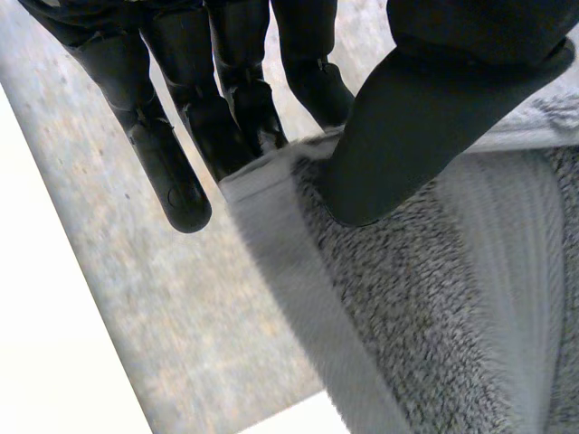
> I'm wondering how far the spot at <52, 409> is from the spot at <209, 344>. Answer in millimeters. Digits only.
247
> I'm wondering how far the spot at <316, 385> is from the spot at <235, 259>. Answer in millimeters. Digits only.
272
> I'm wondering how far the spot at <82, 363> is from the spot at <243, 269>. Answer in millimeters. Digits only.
282
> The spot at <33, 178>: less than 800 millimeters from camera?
yep
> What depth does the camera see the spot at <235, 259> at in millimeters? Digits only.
646
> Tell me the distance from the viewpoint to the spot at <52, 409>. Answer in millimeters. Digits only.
442
